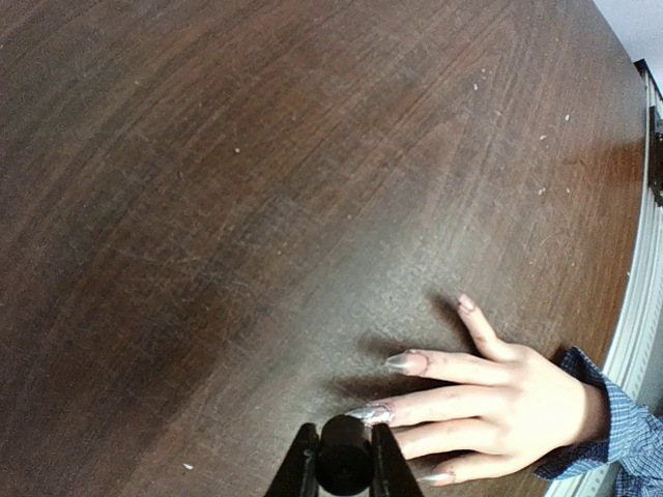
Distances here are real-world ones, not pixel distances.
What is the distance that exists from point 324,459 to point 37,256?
14.3 cm

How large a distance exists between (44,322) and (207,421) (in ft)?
0.285

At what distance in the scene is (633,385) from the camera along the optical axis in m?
0.294

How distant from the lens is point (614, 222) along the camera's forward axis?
0.283 meters

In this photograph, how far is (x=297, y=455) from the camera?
7.3cm

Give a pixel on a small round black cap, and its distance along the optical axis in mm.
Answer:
(344, 447), 75 mm

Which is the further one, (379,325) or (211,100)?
(379,325)

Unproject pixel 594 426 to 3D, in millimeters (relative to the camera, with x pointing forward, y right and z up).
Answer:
(189, 186, -122)

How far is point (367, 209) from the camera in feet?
0.567

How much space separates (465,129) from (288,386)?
0.183 metres

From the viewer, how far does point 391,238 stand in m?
0.177

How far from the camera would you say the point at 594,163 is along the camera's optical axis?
27.2 cm

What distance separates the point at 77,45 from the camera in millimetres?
118

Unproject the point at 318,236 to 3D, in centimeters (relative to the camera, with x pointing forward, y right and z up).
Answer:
(16.3, -1.0, 1.1)

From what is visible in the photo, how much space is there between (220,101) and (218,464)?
0.171m

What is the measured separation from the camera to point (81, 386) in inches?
4.61

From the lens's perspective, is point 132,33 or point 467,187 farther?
point 467,187

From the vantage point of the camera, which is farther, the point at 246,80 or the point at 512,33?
the point at 512,33
